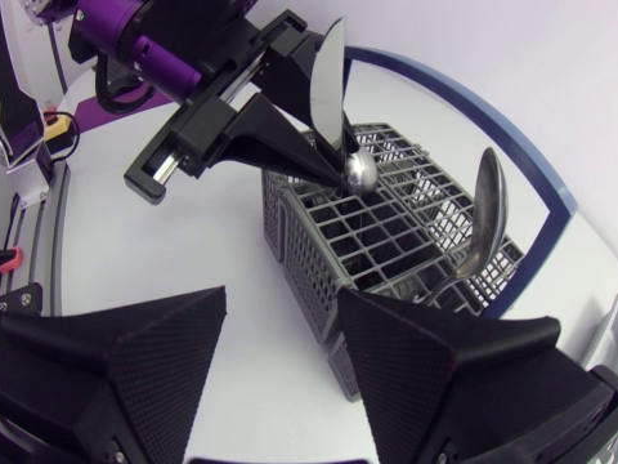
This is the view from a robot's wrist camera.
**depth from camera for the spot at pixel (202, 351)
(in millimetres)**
~93 mm

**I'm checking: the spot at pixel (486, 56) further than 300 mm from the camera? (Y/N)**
Y

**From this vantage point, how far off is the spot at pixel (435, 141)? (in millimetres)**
~533 mm

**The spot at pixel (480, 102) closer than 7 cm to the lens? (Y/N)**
N

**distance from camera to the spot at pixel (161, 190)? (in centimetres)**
~11.9 cm

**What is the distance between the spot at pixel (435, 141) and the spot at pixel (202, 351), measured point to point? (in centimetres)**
~57.4 cm

